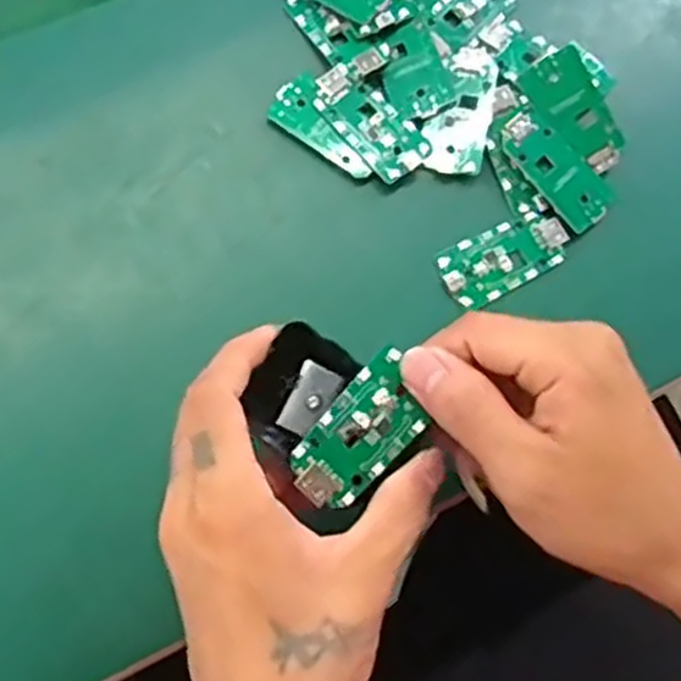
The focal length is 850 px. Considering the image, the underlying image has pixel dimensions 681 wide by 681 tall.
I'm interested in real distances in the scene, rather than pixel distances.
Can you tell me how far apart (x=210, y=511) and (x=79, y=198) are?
0.186 m

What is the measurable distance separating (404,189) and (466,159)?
34mm

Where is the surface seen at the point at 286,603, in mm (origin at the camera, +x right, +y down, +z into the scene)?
(-19, 83, 279)

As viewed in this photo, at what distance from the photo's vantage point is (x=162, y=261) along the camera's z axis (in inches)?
15.51

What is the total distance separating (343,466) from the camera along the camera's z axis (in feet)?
1.055

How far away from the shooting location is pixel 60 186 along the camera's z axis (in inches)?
15.50

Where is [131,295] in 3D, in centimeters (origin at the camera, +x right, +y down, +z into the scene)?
(-9.9, -2.2, 38.8)

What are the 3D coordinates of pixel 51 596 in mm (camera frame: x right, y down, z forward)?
(-123, 106, 358)

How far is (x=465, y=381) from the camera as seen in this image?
1.019ft

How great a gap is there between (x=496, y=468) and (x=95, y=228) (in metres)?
0.213

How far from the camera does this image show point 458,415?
311 mm

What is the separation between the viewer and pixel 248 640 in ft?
0.912

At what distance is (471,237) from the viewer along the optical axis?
419mm

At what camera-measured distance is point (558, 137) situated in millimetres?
425

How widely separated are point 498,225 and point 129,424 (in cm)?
20.0

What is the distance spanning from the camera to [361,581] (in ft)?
0.958
